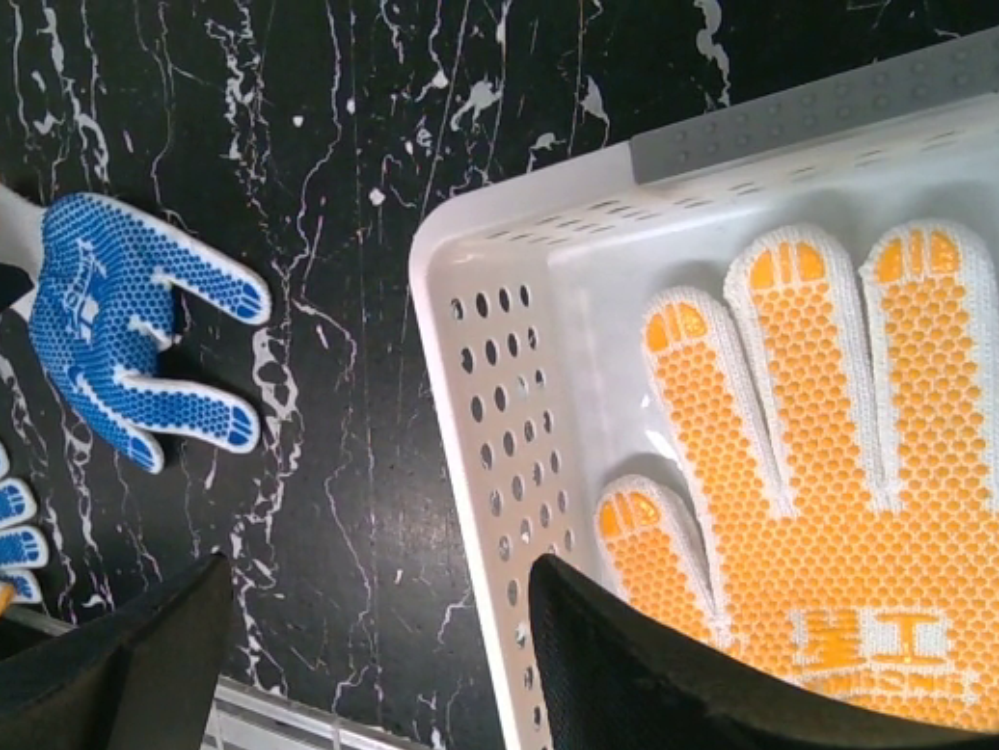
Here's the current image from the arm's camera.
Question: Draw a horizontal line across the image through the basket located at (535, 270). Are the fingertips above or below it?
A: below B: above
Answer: A

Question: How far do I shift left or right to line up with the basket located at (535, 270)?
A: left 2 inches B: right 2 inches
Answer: B

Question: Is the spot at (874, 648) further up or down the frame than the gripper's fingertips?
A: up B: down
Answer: B

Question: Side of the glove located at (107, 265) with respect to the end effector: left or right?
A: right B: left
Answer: B

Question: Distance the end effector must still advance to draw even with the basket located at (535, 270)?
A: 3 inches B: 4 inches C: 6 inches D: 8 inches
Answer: C

